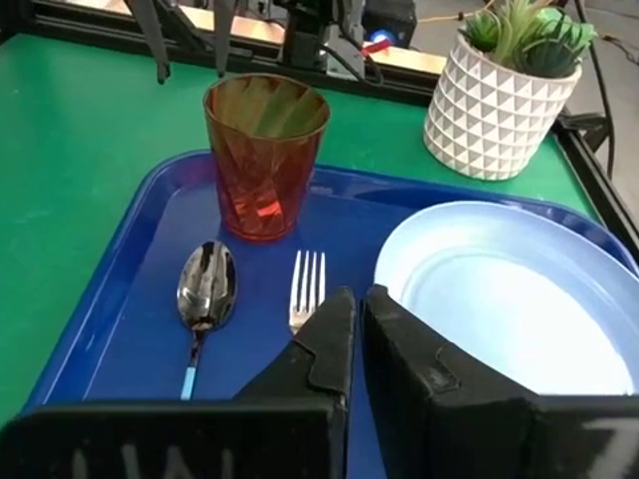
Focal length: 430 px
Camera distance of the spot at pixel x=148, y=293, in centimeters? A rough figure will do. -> I'd estimate 31 centimeters.
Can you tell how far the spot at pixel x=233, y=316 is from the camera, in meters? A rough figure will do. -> 0.31 meters from the camera.
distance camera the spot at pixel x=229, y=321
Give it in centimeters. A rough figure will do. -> It's 31 centimeters away.
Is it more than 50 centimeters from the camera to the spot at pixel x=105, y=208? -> Nope.
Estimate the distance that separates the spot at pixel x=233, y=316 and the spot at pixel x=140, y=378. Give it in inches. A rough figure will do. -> I get 3 inches.
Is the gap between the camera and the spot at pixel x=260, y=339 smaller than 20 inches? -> Yep.
